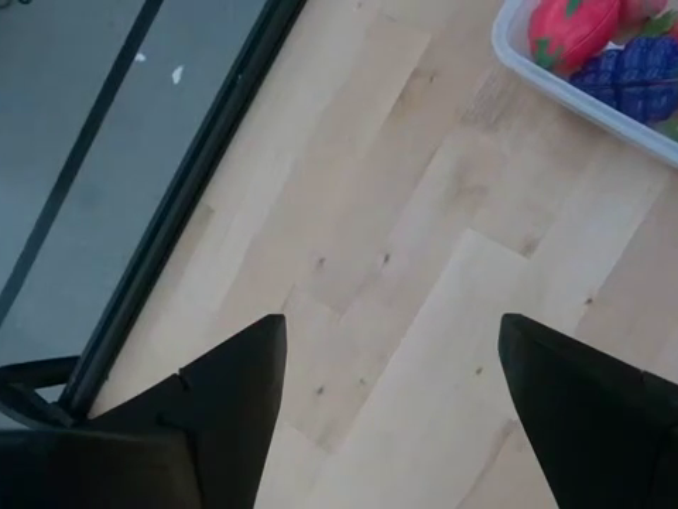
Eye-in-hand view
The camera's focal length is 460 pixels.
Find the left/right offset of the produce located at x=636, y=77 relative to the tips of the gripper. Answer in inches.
5.8 inches to the right
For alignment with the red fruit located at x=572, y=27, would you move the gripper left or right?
right
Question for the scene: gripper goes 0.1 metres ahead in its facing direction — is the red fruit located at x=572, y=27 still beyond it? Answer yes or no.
yes
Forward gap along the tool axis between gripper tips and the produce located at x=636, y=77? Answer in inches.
7.1 inches
